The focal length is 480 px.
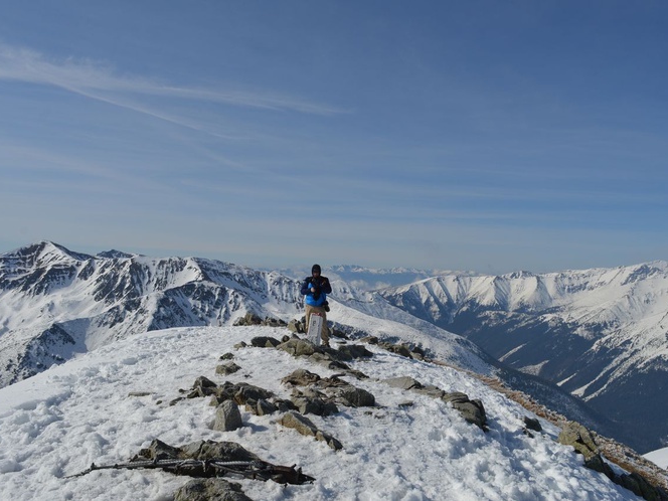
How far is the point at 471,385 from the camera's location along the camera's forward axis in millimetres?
23922

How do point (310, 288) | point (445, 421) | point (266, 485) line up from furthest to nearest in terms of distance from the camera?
1. point (310, 288)
2. point (445, 421)
3. point (266, 485)

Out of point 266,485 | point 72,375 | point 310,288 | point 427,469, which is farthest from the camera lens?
point 310,288

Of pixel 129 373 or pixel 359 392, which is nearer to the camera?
pixel 359 392

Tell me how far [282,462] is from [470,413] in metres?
7.72

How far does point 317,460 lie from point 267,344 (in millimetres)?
15159

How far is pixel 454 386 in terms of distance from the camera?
75.5 feet

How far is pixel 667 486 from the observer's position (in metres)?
20.5

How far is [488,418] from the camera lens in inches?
721

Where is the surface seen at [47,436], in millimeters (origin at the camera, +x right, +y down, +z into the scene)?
(-8302, 5416, 13862)

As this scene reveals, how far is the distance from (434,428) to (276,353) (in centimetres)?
1137

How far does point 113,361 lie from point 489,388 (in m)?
19.1

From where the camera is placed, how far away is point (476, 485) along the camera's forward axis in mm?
12486

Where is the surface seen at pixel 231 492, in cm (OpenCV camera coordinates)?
(-215, 512, 1007)

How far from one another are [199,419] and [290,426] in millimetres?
2951

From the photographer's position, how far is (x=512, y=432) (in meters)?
17.2

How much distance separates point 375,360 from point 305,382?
25.0 feet

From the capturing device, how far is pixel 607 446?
23.8m

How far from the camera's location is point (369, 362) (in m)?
25.5

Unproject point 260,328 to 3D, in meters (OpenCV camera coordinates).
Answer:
(-5.51, 5.89, 35.61)

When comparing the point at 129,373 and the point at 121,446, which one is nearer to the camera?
the point at 121,446

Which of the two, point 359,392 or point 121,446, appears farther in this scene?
point 359,392

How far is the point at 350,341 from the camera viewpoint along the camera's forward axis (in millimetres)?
34016
